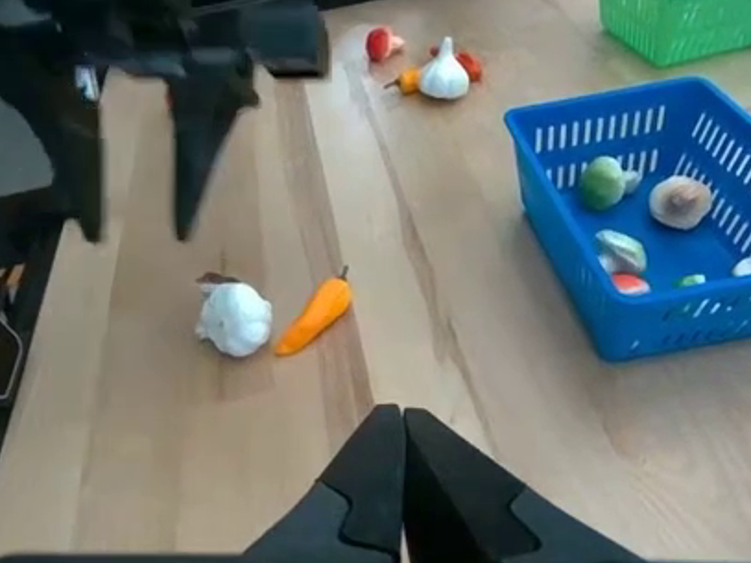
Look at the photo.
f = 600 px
Q: Numbering them 1 and 2 from the right in this photo, which gets number 1, the garlic bulb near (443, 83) or the orange pepper near (329, 305)?
A: the garlic bulb
Q: As the wrist camera sees it, which direction, left or right, brings the gripper toward contact with the garlic bulb?
A: right
Q: Viewing this photo on a small screen that starts at the top and scrolls down, which of the garlic bulb or the orange pepper near (329, 305) comes into view last?
A: the orange pepper
